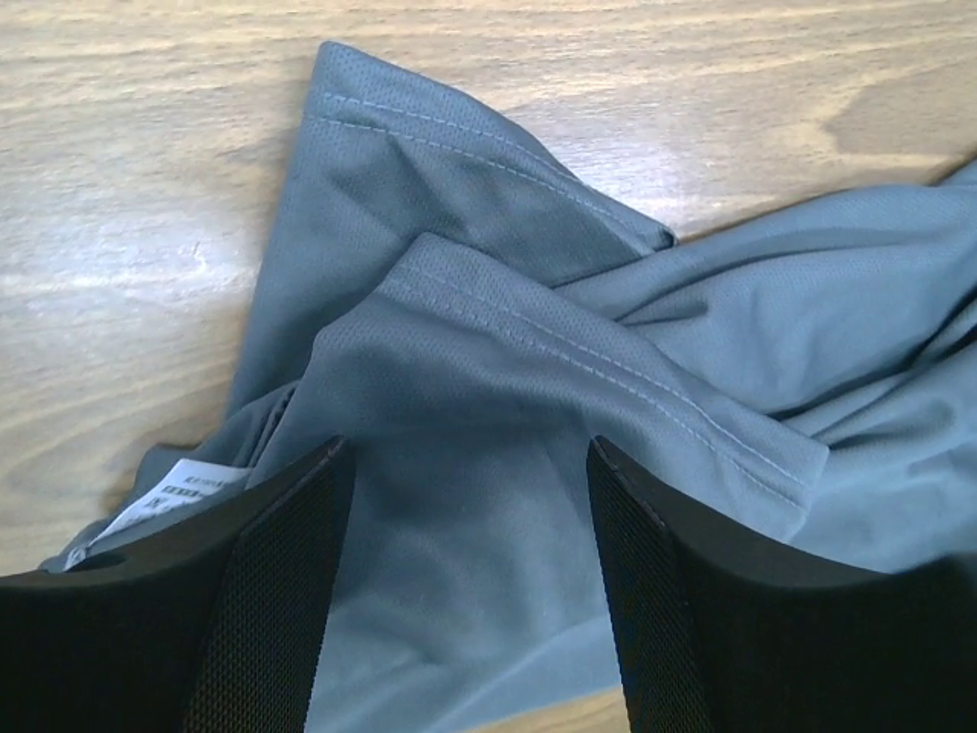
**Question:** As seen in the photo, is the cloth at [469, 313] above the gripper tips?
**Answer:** Yep.

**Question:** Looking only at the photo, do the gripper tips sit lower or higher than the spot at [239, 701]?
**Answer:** Higher.

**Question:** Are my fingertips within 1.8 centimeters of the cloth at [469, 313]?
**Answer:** Nope.

